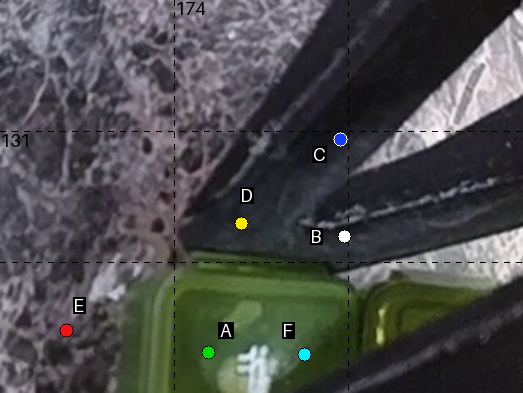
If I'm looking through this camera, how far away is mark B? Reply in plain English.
3.5 inches, roughly.
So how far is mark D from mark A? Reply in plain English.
That's roughly 0.7 inches.
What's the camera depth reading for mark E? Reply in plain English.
Somewhere near 3.7 inches.
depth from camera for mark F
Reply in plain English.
3.2 inches.
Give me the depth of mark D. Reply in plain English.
I'd say 3.3 inches.
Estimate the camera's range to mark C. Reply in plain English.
Somewhere near 2.8 inches.
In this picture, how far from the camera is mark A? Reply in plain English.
It's about 3.0 inches away.
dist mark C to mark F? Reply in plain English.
My estimate is 1.1 inches.
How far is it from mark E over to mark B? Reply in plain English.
It's about 1.7 inches.
